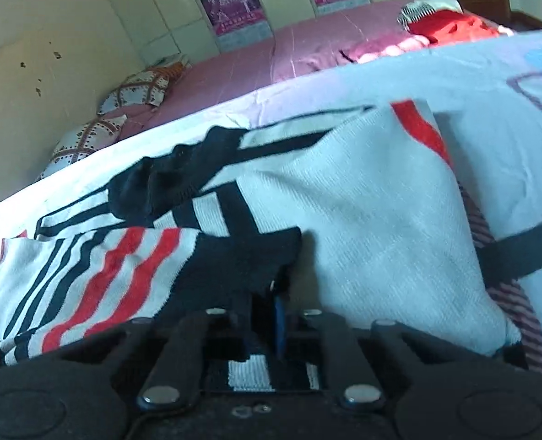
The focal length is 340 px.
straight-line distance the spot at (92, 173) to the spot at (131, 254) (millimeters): 236
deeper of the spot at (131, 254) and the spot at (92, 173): spot at (92, 173)
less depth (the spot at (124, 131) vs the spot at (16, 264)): spot at (16, 264)
